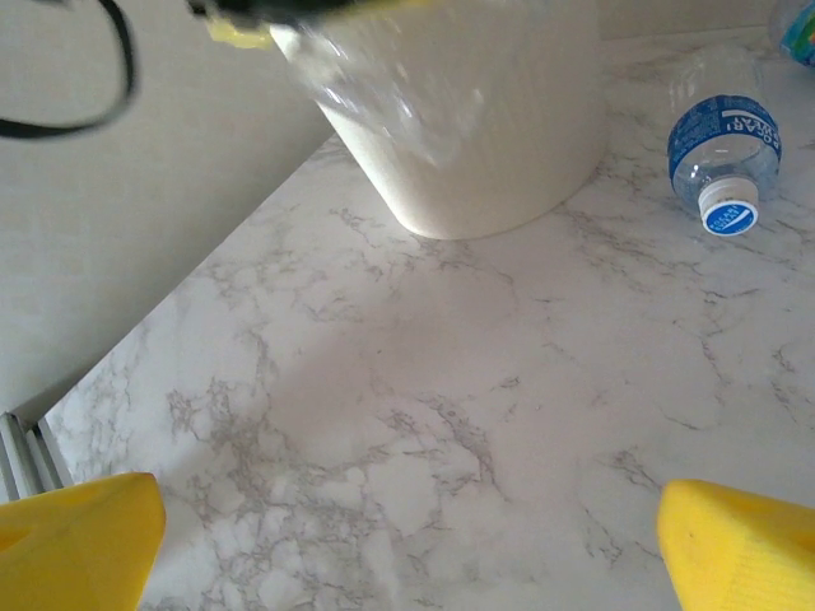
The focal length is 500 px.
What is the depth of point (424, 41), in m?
0.307
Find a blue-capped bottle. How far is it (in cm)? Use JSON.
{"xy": [722, 140], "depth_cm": 30.9}
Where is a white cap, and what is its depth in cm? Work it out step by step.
Pixel: (729, 203)
Edges: (728, 177), (728, 236)
Apparent size = 236 - 177 = 59 px
Physical size: about 3.6 cm
Depth = focal length * physical size / apparent size = 500 * 3.6 / 59 = 30.5 cm
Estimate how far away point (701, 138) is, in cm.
31.8
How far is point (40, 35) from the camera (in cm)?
52.3
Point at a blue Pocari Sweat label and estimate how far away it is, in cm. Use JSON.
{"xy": [722, 115], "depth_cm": 31.5}
